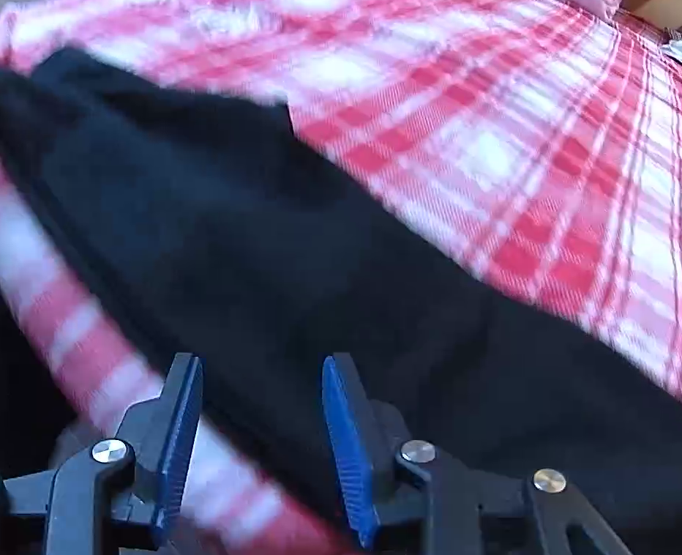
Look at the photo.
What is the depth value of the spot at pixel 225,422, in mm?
180
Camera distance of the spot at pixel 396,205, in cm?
28.7
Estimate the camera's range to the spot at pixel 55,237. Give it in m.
0.220
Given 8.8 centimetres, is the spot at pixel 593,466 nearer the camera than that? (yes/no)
No.
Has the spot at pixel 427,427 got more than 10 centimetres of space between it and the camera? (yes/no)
Yes.
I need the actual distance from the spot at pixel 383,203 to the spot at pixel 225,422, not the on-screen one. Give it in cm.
15.0
